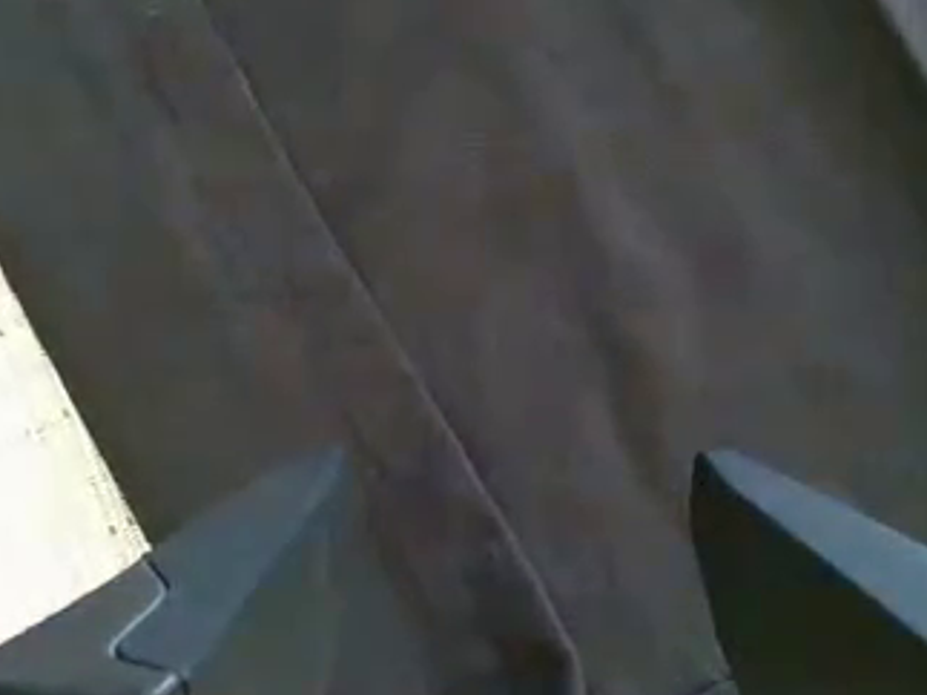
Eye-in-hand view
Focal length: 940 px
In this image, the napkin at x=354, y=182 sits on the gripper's left.
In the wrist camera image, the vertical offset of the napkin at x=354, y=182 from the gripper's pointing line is 1.9 cm up.
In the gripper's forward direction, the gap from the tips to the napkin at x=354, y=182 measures 8.2 cm.
